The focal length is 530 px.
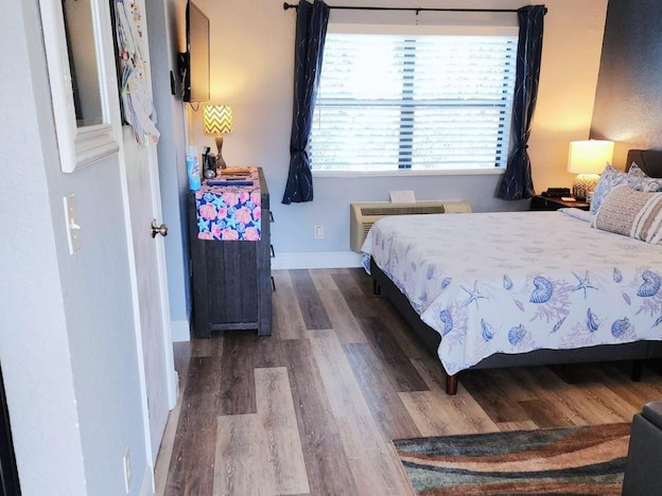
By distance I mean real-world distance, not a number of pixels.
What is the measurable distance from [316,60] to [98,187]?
315 centimetres

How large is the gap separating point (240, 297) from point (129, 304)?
1.57 meters

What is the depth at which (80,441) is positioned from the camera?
3.86 ft

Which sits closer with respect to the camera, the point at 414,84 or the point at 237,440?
the point at 237,440

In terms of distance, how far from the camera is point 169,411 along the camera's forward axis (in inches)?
97.7

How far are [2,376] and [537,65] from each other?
14.9ft

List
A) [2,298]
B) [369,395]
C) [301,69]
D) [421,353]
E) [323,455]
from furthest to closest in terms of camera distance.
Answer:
[301,69], [421,353], [369,395], [323,455], [2,298]

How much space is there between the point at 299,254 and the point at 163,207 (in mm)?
1861

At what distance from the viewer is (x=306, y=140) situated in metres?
4.37

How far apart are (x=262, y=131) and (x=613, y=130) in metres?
2.98

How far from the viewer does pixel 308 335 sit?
339 centimetres

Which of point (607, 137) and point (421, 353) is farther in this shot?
point (607, 137)

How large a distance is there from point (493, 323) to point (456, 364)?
264 millimetres

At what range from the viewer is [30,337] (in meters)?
1.10

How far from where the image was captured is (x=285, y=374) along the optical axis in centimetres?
288

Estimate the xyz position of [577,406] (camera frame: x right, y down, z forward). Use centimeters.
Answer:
(122, 78, 262)

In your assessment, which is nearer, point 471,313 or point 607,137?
point 471,313

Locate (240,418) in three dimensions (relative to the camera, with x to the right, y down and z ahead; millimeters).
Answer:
(-421, 790, 2463)

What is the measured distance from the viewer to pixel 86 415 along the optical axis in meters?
1.23

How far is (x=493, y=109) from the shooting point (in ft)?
15.4

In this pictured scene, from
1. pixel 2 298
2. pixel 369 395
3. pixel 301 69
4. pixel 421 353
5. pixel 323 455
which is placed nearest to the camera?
pixel 2 298

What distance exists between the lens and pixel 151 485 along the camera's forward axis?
192 centimetres

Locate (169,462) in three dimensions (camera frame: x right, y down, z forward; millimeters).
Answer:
(-655, 869, 2148)
